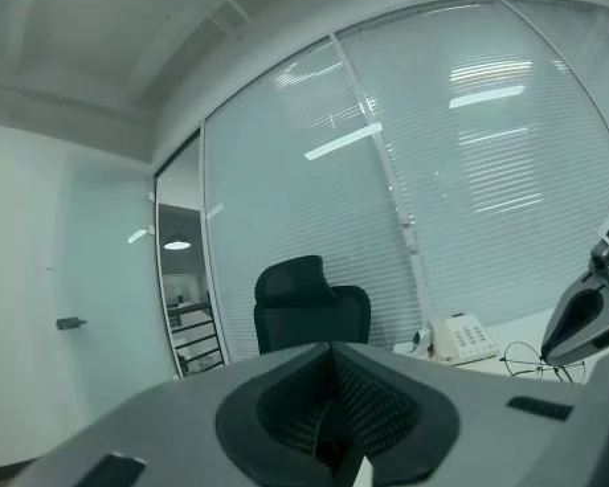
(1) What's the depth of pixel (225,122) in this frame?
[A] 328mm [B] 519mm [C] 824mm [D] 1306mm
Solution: [D] 1306mm
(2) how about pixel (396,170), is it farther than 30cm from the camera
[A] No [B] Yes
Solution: [B] Yes
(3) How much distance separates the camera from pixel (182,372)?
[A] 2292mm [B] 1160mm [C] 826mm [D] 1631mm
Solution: [D] 1631mm
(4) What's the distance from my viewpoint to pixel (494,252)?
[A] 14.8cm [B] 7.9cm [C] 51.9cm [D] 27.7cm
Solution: [C] 51.9cm
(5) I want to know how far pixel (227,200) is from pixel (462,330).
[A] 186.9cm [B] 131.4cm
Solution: [B] 131.4cm
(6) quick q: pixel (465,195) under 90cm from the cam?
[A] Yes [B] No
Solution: [A] Yes
